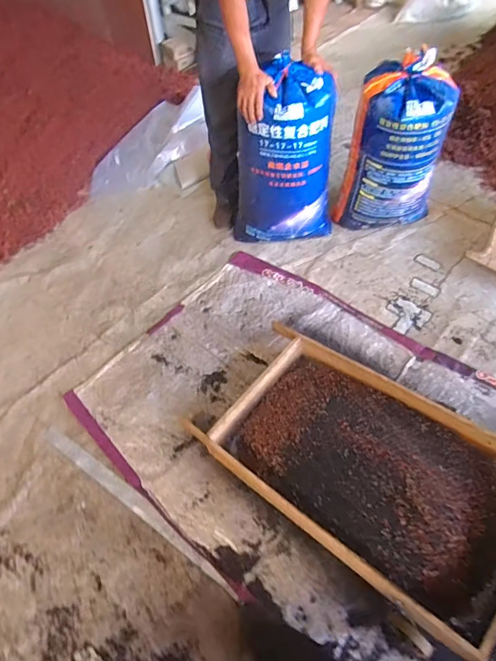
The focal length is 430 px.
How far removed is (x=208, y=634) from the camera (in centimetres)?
110.1

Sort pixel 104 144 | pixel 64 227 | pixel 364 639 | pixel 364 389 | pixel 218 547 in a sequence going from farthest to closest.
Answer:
pixel 104 144 → pixel 64 227 → pixel 364 389 → pixel 218 547 → pixel 364 639

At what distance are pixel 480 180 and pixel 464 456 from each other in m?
1.345

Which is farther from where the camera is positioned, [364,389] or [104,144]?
[104,144]

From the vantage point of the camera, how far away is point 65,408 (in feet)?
4.859

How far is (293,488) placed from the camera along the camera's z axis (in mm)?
1187

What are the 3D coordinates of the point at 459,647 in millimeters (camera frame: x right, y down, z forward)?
(427, 640, 867)

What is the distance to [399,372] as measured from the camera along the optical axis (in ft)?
4.899

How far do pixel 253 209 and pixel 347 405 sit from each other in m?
0.857

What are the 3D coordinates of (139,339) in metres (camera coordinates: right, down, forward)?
(-0.411, 0.032, 1.633)

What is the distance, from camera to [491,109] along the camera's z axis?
6.879 feet

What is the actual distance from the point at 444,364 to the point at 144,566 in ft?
3.715

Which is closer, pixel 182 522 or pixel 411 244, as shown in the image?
pixel 182 522

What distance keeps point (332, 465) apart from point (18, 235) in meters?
1.672

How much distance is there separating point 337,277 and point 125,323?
2.813 ft

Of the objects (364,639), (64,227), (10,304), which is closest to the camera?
(364,639)

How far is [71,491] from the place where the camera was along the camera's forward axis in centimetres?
132.1

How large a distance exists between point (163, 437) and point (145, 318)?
1.641 feet

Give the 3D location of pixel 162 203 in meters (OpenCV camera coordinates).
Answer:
(-0.399, -0.595, 2.004)

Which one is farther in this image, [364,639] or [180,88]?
[180,88]

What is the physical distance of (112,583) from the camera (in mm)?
1176

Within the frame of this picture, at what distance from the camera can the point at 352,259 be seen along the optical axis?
177.6cm

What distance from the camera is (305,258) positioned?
5.880 feet
